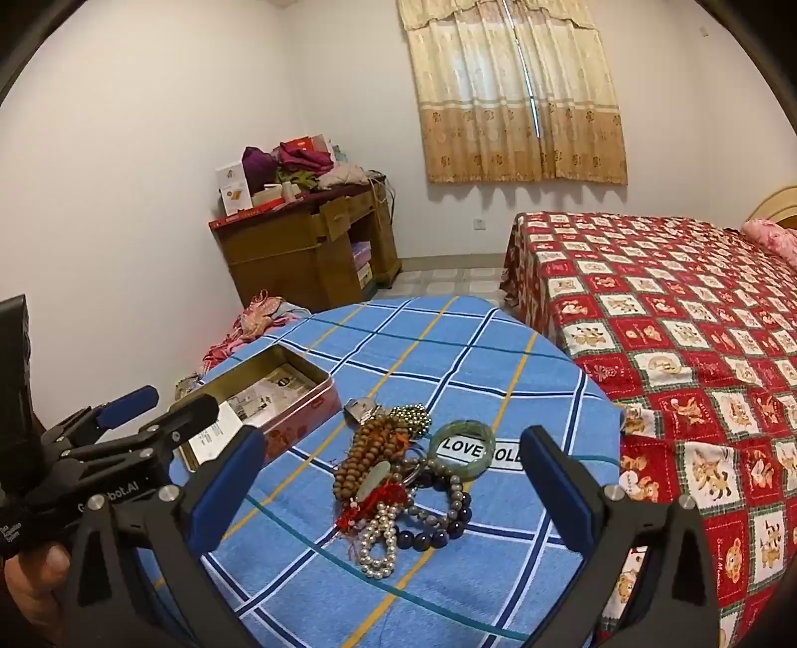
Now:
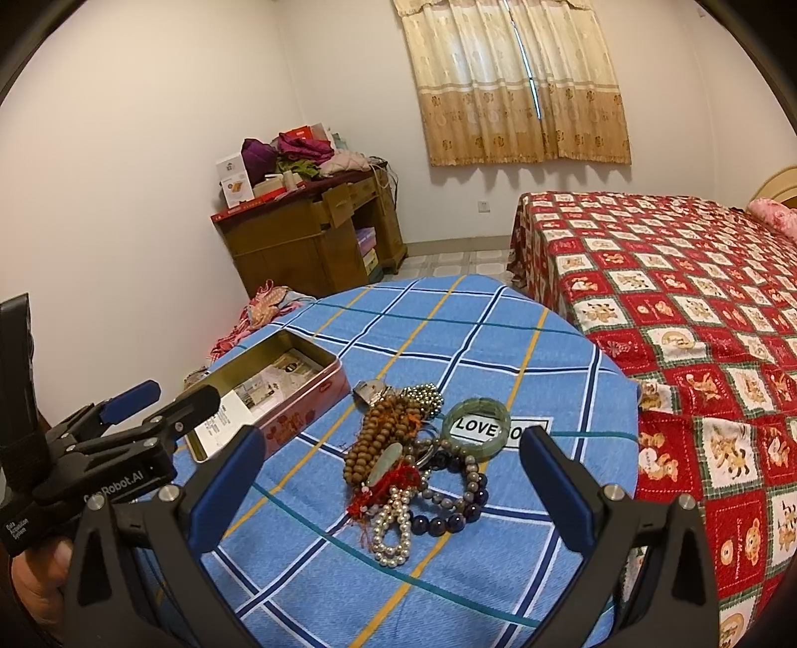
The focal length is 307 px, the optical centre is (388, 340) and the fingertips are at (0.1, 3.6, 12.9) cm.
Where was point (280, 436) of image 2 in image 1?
[272, 450]
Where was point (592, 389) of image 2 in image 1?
[576, 414]
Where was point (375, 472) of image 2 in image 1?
[363, 488]
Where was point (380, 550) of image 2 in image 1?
[367, 562]
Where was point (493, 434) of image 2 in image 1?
[478, 454]
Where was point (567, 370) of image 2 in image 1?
[552, 394]
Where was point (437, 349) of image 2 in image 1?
[427, 370]
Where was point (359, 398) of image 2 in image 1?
[349, 415]
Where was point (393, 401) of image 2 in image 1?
[382, 420]
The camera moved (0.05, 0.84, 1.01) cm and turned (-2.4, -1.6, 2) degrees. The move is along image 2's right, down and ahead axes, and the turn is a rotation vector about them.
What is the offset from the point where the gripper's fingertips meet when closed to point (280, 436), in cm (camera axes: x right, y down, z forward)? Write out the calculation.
Same point in image 1: (272, 450)
Lens distortion: too large to triangulate
Estimated depth ~ 29.8 cm
Right of the camera ~ -11.4 cm
Down from the camera ~ 10.2 cm
Offset = (right, down, depth) - fingertips = (-11.4, 10.2, 29.8) - (0.1, 3.6, 12.9) = (-11.5, 6.6, 16.9) cm
Is that point where the fingertips would close? no
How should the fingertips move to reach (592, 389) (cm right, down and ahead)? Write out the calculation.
Same point in image 1: (576, 414)
Lens distortion: too large to triangulate
Estimated depth ~ 23.1 cm
Right of the camera ~ 18.5 cm
Down from the camera ~ 4.5 cm
Offset = (right, down, depth) - fingertips = (18.5, 4.5, 23.1) - (0.1, 3.6, 12.9) = (18.4, 0.9, 10.2) cm
Is that point where the fingertips would close? no
